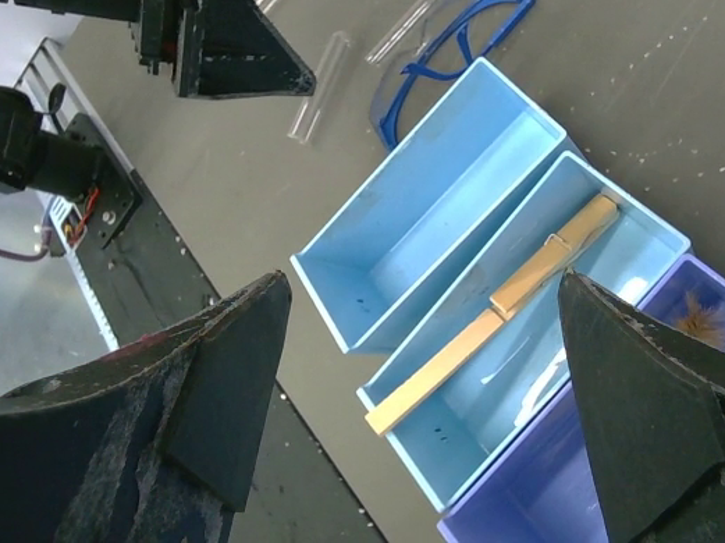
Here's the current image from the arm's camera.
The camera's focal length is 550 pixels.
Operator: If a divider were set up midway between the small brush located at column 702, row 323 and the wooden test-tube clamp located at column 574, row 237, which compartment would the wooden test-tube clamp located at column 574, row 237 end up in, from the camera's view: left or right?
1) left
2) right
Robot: 1
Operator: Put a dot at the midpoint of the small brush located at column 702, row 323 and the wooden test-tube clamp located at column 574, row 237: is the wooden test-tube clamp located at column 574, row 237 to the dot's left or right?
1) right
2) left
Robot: 2
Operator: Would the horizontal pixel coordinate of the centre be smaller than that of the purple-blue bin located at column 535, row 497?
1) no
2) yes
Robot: 2
